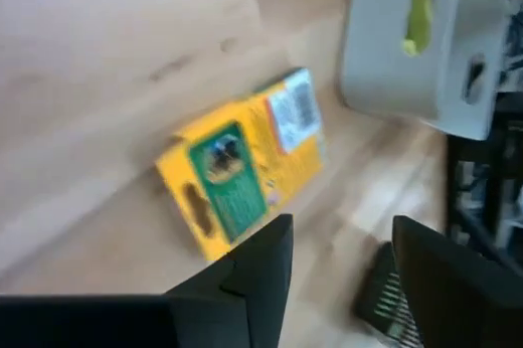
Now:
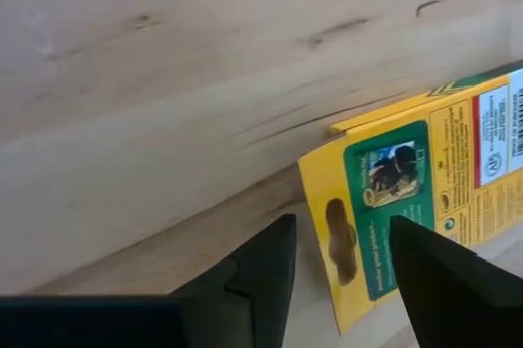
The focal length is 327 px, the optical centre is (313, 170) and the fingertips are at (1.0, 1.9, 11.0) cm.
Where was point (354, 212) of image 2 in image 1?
[204, 190]
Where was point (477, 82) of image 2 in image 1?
[265, 89]
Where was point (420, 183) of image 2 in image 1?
[244, 160]
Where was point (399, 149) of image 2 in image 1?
[224, 141]
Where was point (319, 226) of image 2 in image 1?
[181, 204]
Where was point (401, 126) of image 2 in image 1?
[221, 126]
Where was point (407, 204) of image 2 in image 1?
[238, 176]
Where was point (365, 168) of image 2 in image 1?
[204, 159]
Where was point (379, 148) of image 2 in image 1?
[210, 143]
